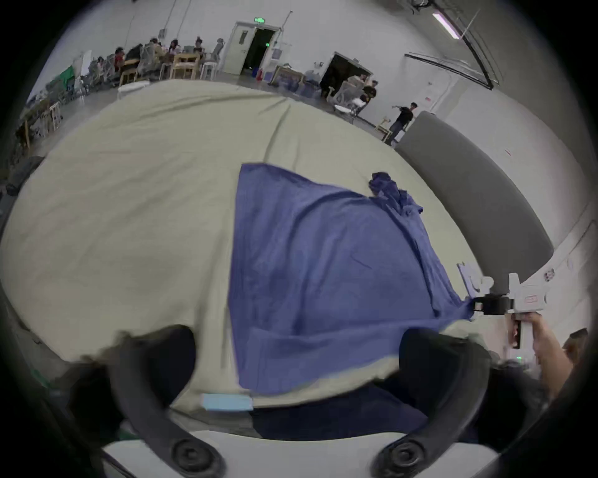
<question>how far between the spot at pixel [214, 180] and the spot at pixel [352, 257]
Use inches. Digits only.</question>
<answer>11.0</answer>
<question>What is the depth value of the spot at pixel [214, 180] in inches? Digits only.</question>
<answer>11.0</answer>
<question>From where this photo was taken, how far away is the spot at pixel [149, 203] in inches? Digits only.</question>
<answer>8.0</answer>
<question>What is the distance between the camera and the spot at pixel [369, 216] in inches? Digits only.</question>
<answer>15.6</answer>
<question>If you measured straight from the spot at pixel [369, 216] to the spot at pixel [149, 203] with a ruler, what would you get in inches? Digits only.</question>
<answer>17.3</answer>
